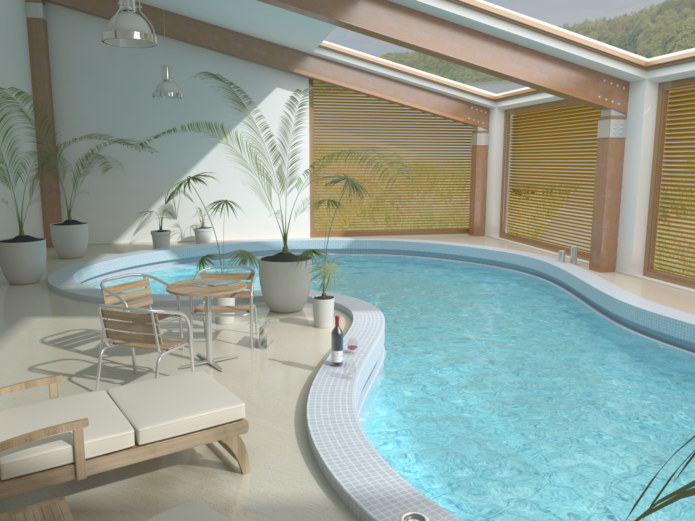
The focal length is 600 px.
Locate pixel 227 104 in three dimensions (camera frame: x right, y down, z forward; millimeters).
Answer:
(-2668, -3465, 13332)

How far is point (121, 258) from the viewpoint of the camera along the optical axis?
35.8 ft

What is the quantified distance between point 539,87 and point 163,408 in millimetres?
7978

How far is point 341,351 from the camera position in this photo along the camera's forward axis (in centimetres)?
513

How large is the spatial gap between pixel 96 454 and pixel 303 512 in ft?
3.61

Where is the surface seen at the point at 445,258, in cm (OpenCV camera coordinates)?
(211, -4, 1293)

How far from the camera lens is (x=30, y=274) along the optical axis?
8865mm

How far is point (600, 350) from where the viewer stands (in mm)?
6694

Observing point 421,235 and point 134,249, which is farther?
point 421,235

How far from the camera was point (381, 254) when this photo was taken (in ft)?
44.2

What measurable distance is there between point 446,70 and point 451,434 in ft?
56.2

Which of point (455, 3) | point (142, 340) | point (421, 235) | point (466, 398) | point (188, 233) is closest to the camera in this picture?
point (142, 340)

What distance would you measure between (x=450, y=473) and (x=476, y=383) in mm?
1744

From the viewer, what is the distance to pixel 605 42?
17423 millimetres

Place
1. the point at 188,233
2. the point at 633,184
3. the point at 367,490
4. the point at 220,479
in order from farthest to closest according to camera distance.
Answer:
the point at 188,233
the point at 633,184
the point at 220,479
the point at 367,490

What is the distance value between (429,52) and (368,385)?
5.46 meters

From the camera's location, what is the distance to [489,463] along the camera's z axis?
4.18 meters

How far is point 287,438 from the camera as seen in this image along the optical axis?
3990mm

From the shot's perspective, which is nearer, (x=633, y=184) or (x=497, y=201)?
(x=633, y=184)

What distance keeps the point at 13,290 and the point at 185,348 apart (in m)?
4.15

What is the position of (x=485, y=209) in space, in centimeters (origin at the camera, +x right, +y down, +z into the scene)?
(338, -125, 1472)

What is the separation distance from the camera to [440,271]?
11447 millimetres

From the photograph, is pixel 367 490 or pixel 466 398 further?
pixel 466 398
